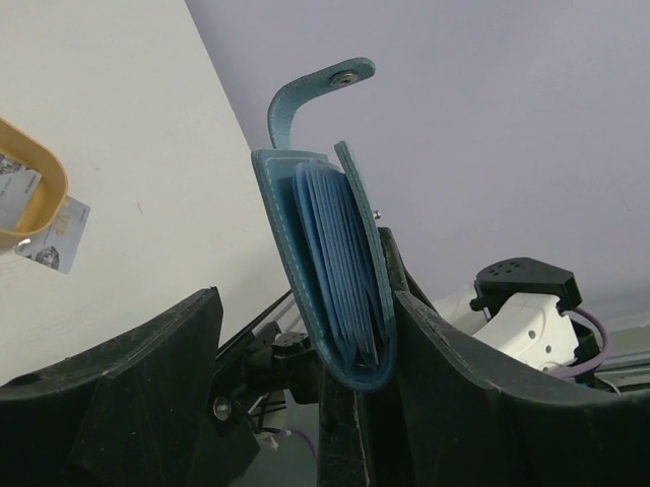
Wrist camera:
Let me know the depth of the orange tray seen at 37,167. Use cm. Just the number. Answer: 43.5
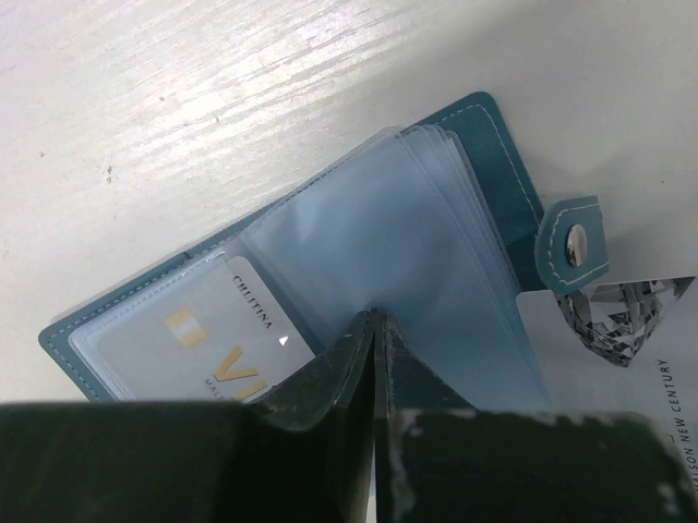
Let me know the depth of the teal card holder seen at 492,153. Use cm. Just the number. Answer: 13.2
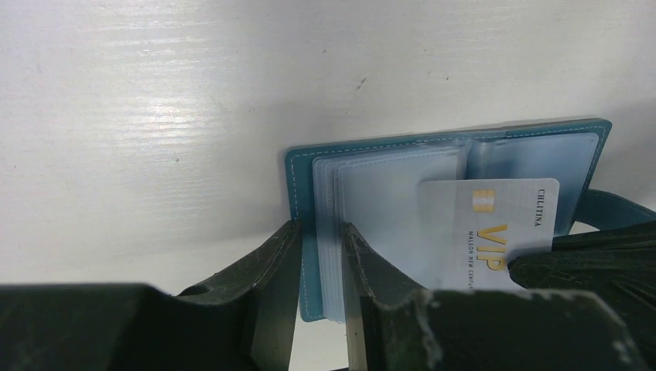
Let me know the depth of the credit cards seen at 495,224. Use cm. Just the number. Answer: 15.0
